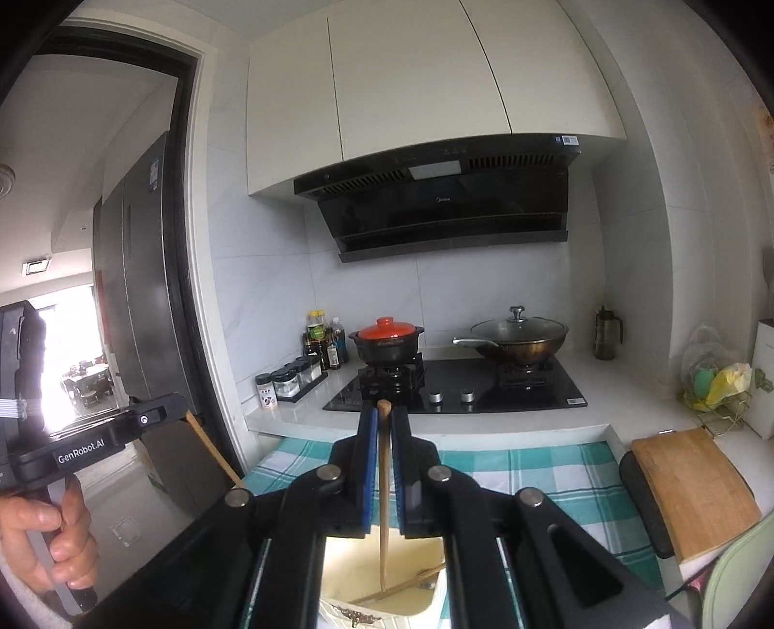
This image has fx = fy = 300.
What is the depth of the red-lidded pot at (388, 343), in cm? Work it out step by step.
Real span ≈ 21.4 cm
Edges: (354, 332), (416, 352)
Span in the image = √((416 - 354)² + (352 - 332)²) = 65 px
Distance = focal length · real span / span in the image = 300 · 21.4 / 65 = 98.8 cm
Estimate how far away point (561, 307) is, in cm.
101.4
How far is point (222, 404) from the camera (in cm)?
79.1
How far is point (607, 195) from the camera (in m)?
0.755
